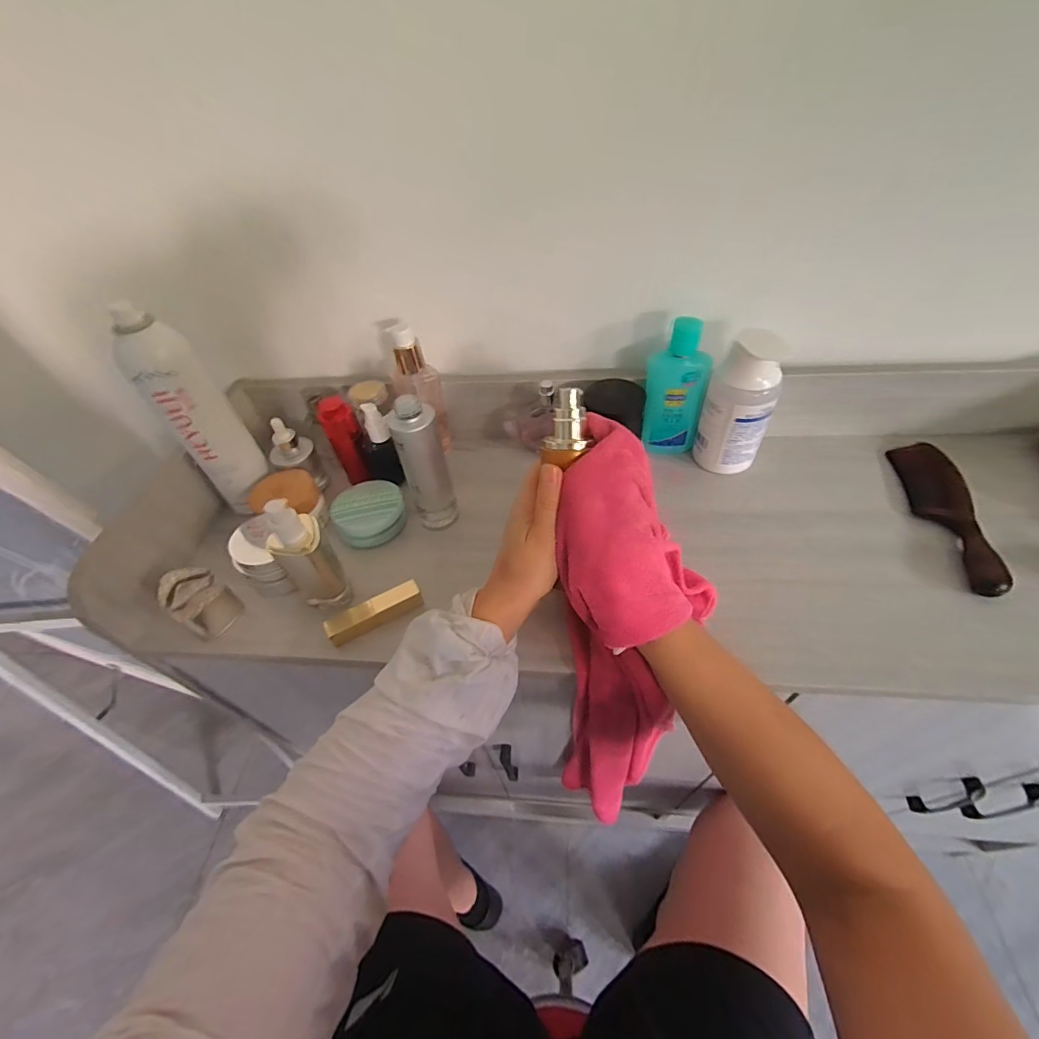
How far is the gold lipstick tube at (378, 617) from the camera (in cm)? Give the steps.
Opposite edges: (326, 636), (420, 590)
Actual size ≈ 9.5 cm
Size in the image = √((420 - 326)² + (636 - 590)²) = 105 px
Focal length ≈ 450 px
Distance = focal length × actual size / size in the image = 450 × 9.5 / 105 = 40.7 cm
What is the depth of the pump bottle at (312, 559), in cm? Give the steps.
Opposite edges: (274, 499), (331, 606)
Actual size ≈ 10.4 cm
Size in the image = √((331 - 274)² + (606 - 499)²) = 121 px
Distance = focal length × actual size / size in the image = 450 × 10.4 / 121 = 38.7 cm
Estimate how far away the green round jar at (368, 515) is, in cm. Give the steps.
Opposite edges: (329, 515), (405, 515)
Actual size ≈ 8.1 cm
Size in the image = 405 - 329 = 76 px
Distance = focal length × actual size / size in the image = 450 × 8.1 / 76 = 48.0 cm
